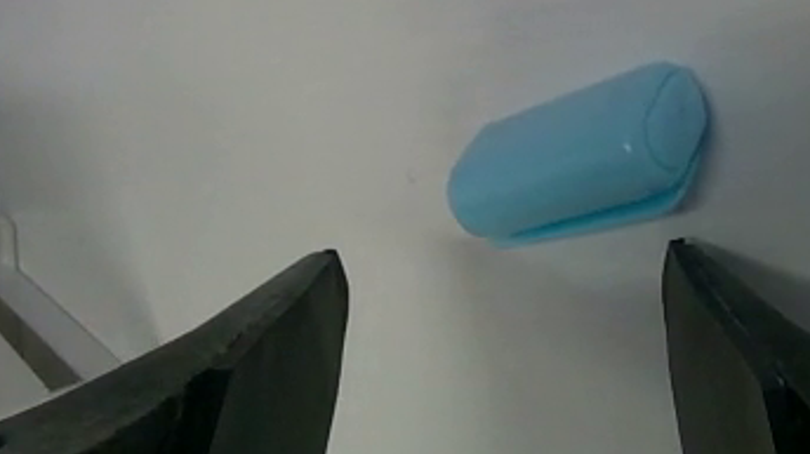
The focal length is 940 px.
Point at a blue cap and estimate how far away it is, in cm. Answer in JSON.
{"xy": [578, 156], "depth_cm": 13.5}
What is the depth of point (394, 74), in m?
0.185
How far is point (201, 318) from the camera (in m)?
0.247
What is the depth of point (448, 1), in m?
0.173
